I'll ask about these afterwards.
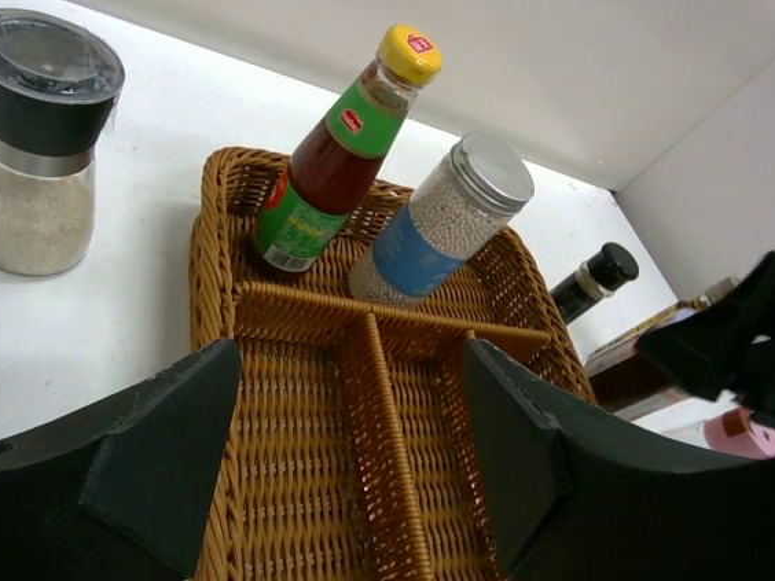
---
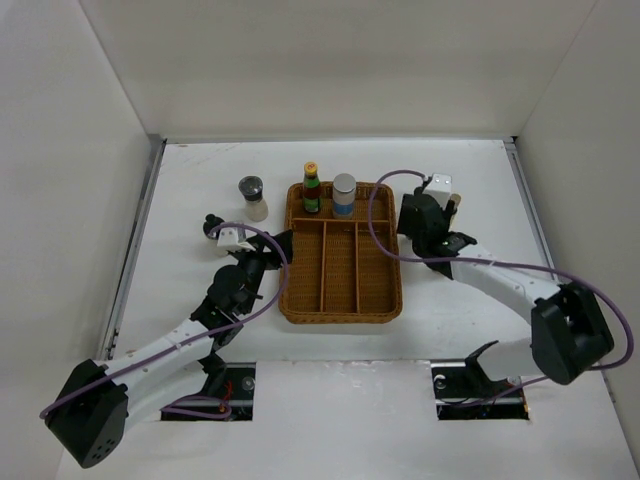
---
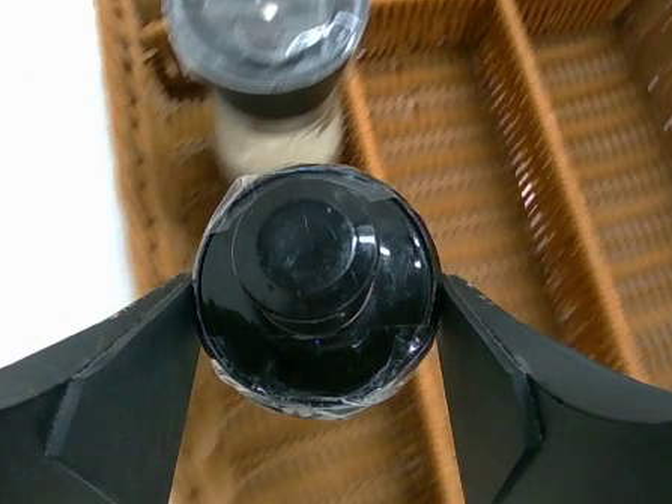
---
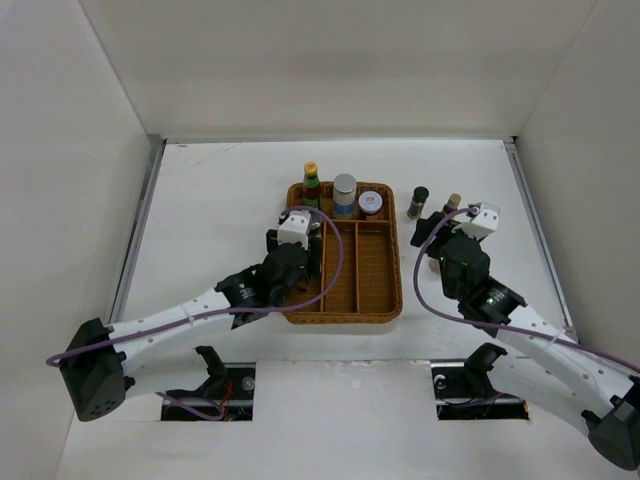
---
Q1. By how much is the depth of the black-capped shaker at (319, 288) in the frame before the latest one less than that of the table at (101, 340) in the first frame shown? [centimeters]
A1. 18.7 cm

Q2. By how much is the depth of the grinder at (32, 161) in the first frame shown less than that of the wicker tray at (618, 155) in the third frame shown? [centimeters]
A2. 7.2 cm

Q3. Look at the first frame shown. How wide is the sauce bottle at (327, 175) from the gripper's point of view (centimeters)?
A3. about 4.5 cm

